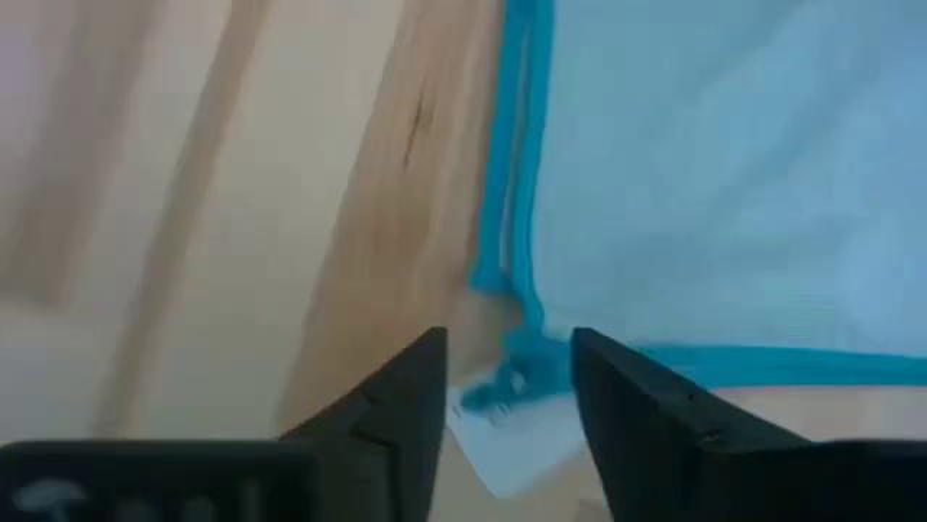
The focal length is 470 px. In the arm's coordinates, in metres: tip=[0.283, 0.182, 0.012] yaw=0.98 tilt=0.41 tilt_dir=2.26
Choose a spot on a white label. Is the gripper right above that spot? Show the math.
White label: at (500, 413)
Where the gripper would land: (492, 331)
Error right in the picture ~ 0.003 m
Error up in the picture ~ -0.024 m
Picture right, in the arm's axes = (cos(yaw), sin(yaw)) = (cos(0.98), sin(0.98)) = (0.557, 0.830)
Picture up, in the arm's axes = (-sin(yaw), cos(yaw)) = (-0.830, 0.557)
Move = error right * picture right + error up * picture up = 0.003 * (0.557, 0.830) + (-0.024) * (-0.830, 0.557) = (0.022, -0.011) m
Target = tip + move = (0.283, 0.182) + (0.022, -0.011) = (0.305, 0.171) m
Length of the move = sqrt(0.022**2 + (-0.011)**2) = 0.025 m
Lined up (within 0.02 m)? 0.025 >= 0.02, so no
